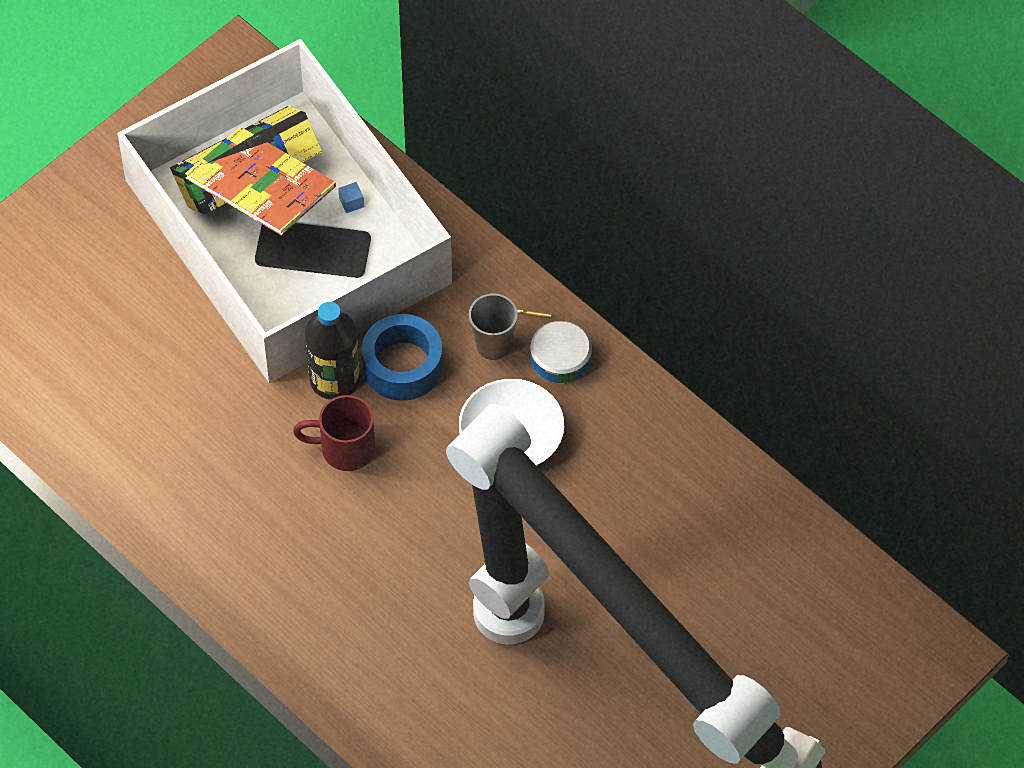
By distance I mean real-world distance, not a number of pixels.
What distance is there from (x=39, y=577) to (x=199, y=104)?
2.313 feet

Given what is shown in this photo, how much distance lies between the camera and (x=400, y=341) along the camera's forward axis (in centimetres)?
474.5

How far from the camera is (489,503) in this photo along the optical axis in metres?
4.246

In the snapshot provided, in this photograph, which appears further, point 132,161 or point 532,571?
point 132,161

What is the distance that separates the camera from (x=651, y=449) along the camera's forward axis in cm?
466.3

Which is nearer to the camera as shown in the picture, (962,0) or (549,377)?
(549,377)

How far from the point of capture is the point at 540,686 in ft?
14.710

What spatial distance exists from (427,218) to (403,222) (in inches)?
4.67

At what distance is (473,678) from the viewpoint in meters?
4.489

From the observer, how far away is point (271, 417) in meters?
4.688

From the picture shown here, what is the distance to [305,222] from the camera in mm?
4845

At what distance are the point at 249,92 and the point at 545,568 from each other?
0.898 metres

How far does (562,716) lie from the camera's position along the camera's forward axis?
4462 mm

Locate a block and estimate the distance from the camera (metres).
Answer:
[351, 197], 4.833 metres

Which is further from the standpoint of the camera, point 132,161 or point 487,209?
point 487,209

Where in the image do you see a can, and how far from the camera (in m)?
(561, 352), 4.700 m

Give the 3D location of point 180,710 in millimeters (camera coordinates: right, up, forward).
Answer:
(-450, -443, 4629)

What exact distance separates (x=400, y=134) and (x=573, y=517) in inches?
75.50

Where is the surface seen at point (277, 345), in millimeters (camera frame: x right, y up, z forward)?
(-320, 52, 4648)
